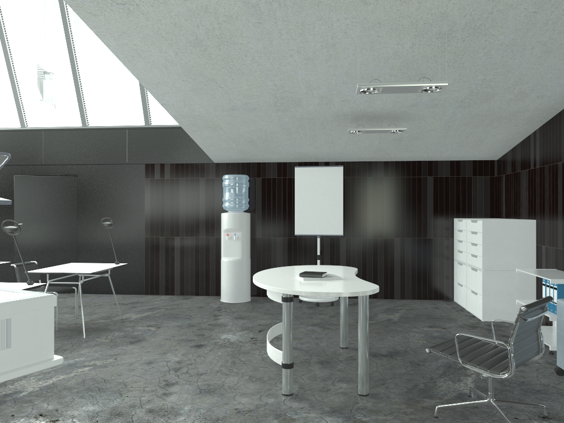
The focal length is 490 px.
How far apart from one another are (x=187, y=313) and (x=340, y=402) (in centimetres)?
322

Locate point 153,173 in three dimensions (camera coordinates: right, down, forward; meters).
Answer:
(-1.92, -0.57, 7.34)

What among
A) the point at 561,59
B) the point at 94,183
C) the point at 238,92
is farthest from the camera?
the point at 94,183

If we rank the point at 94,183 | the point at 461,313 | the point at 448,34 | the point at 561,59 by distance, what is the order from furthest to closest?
the point at 94,183
the point at 461,313
the point at 561,59
the point at 448,34

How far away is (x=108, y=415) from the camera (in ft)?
9.99

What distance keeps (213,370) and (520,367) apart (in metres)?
2.48

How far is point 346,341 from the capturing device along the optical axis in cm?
450

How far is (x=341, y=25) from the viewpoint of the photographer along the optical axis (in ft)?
11.3

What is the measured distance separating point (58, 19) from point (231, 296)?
4683mm

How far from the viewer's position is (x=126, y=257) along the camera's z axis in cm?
739

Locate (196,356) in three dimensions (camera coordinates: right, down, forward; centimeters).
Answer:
(-75, 127, 428)

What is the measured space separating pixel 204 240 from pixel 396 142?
310 centimetres

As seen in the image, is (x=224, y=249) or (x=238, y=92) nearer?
(x=238, y=92)

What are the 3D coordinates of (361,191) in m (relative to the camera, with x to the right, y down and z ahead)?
(1.14, -0.28, 7.03)

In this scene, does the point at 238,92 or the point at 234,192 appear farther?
the point at 234,192

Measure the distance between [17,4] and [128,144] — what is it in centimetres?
246

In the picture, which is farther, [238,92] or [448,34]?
[238,92]

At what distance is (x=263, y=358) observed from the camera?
13.8ft

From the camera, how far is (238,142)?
6.21 meters

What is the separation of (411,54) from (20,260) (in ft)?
20.9

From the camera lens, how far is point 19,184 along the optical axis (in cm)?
733

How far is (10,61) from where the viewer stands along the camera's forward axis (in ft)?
23.7

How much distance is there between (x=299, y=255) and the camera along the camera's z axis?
7115 mm
